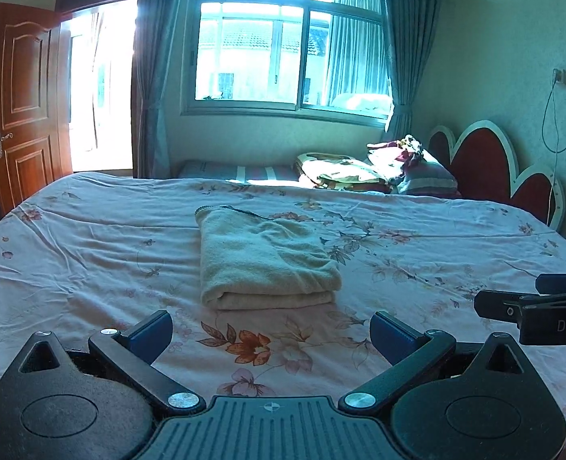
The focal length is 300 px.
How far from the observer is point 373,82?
228.1 cm

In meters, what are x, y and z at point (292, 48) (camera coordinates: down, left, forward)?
(-1.439, -0.089, 2.087)

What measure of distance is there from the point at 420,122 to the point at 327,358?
246.3cm

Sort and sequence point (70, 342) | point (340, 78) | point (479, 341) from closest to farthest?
point (70, 342)
point (479, 341)
point (340, 78)

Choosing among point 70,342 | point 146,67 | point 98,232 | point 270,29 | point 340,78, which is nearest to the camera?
point 70,342

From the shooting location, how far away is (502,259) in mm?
625

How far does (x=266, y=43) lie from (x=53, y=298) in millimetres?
2341

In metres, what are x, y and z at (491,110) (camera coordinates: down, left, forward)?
(-0.838, -1.443, 1.592)

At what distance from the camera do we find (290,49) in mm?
2090

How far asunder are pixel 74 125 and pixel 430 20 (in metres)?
4.374

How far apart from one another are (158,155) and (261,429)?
7.465 ft

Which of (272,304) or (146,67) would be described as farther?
(146,67)

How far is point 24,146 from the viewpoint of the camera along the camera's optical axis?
60.97 inches

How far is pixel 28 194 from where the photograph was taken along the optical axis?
167.1 centimetres

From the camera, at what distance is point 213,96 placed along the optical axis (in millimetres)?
2208

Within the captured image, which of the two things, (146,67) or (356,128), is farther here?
(356,128)

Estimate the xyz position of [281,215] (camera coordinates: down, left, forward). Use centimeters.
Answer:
(-3.6, 0.3, 73.6)

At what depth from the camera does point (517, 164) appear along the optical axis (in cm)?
138.8

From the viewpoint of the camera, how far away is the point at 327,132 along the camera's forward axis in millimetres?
2304

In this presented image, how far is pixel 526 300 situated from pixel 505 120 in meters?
2.039

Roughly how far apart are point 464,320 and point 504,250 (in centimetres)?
41.0

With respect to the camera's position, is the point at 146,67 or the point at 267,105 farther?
the point at 267,105

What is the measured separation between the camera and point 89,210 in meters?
0.626
